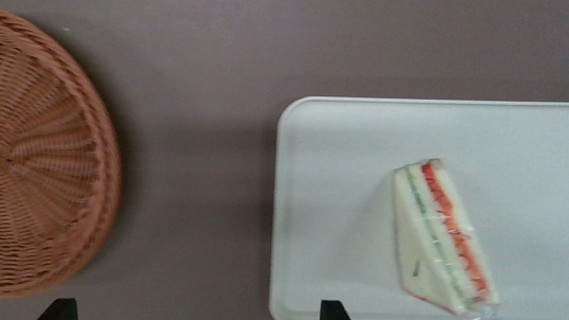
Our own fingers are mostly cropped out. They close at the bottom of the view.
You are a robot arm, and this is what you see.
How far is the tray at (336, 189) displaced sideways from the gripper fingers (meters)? 0.123m right.
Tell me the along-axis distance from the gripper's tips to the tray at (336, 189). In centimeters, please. 27.3cm.
